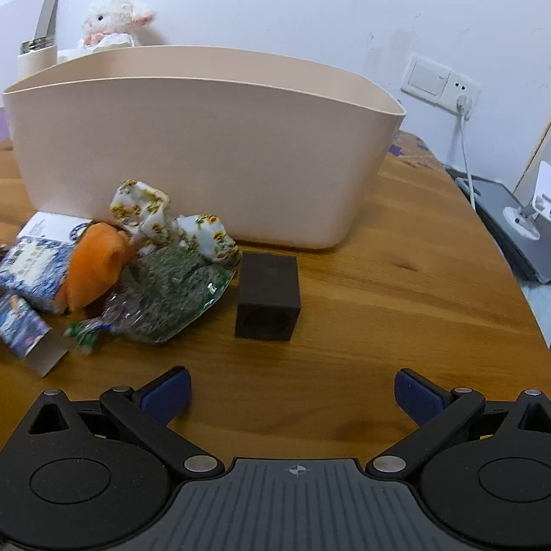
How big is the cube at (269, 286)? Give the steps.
True span ≈ 4.9 cm
Endpoints: (266, 340), (272, 253)
Apparent span = √((272 − 266)² + (340 − 253)²) = 87 px
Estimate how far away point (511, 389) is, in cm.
19.4
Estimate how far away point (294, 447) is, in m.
0.143
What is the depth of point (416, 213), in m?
0.333
